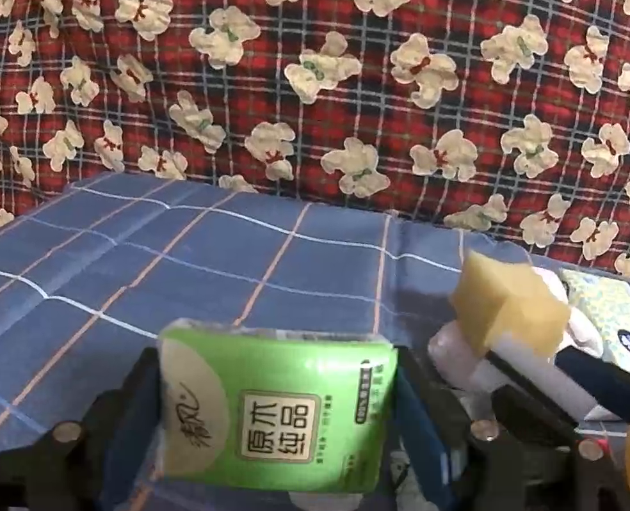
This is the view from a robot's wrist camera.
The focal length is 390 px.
1. From where this photo was taken, how far away is the spot at pixel column 77, row 115? Tell me briefly.
It's about 45.7cm away.
2. Tell me how far into the scene the spot at pixel column 323, row 138 sits, measured from the camera. Tell me briefly.
Maybe 40.7cm.
3. Check if the spot at pixel column 52, row 291 is closer to camera than the spot at pixel column 354, row 31. Return a boolean.
True
